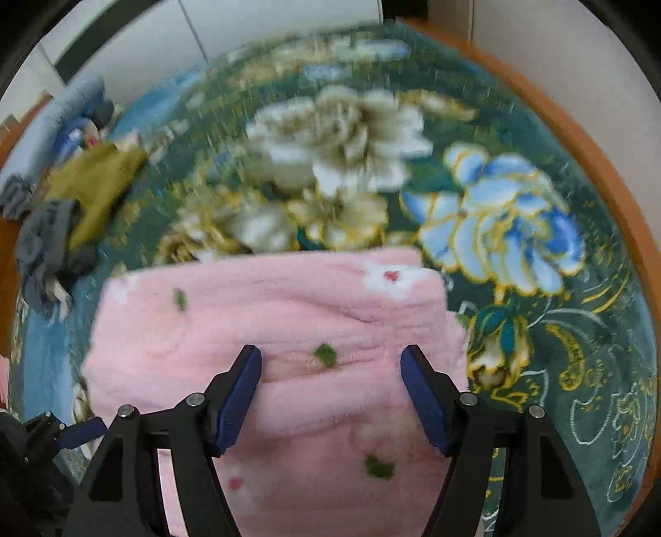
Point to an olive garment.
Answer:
(99,182)

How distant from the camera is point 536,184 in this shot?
228mm

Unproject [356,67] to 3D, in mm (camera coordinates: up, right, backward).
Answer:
(567, 71, -488)

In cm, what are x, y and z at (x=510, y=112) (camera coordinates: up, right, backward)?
(33.3, 35.4, -31.5)

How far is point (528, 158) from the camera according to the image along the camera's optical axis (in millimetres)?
252

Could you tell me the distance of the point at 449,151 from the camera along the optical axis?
0.913ft

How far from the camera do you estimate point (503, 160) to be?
0.257 metres

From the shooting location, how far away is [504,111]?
1.049ft

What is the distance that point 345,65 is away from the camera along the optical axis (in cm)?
50.8

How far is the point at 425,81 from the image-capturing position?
1.336 ft

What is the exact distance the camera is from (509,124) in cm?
29.7

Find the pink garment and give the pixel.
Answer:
(269,314)
